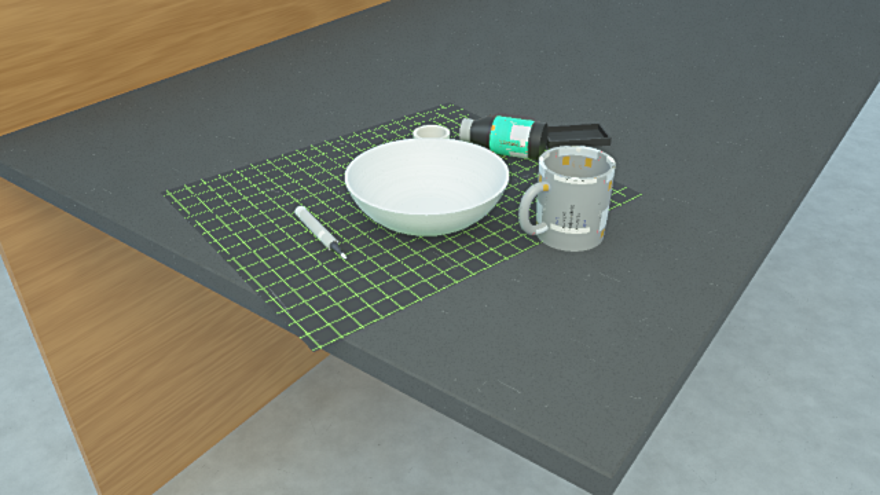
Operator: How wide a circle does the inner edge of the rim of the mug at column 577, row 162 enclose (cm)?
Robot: 6.8
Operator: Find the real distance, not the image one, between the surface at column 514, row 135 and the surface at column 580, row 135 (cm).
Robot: 12.4
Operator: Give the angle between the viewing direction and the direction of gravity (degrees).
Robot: 57
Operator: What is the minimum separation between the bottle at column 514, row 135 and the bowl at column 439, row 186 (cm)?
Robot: 7.4
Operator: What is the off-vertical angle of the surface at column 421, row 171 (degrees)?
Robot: 43
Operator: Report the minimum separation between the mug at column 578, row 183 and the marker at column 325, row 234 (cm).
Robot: 17.7
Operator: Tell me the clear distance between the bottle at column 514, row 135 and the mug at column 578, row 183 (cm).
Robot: 11.8
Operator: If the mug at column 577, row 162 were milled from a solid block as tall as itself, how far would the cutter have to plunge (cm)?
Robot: 8.1
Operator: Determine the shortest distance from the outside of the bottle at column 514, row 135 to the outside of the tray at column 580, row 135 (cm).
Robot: 0.8
